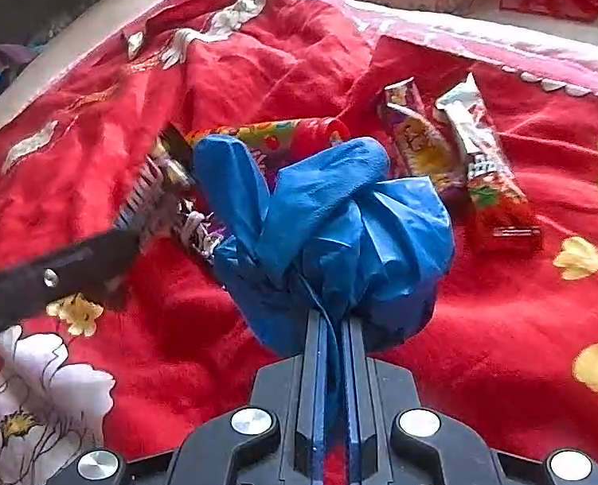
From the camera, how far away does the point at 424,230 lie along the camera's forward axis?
0.394 feet

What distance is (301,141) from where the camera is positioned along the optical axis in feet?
0.697

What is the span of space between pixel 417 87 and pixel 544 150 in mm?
80

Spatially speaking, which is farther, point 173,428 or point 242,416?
point 173,428

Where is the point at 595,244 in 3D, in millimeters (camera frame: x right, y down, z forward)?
(103, 2, 149)

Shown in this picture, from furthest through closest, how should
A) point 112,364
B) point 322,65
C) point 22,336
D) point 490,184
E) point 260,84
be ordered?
point 260,84, point 322,65, point 22,336, point 112,364, point 490,184

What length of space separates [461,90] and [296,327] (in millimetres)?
146

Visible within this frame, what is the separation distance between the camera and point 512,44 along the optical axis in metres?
0.260

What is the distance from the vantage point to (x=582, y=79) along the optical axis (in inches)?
7.94

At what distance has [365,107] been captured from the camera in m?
0.253

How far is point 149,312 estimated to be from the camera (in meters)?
0.229

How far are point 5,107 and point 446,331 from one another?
4.370 ft

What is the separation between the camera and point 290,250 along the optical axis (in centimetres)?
12.2

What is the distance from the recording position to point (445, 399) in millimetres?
139

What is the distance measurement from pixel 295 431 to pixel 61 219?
30.9 cm

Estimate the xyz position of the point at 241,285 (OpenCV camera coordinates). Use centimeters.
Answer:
(-1.6, 1.2, 13.9)

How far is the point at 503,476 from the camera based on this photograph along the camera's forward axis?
70 mm

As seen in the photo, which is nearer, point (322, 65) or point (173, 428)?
point (173, 428)

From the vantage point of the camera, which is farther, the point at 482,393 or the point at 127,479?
the point at 482,393

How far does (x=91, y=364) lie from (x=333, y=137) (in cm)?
15.4

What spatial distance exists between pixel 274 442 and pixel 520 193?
0.437 ft

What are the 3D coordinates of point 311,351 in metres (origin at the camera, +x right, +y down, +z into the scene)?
(0.003, 0.023, 0.102)

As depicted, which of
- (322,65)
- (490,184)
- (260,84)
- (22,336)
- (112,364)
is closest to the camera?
(490,184)
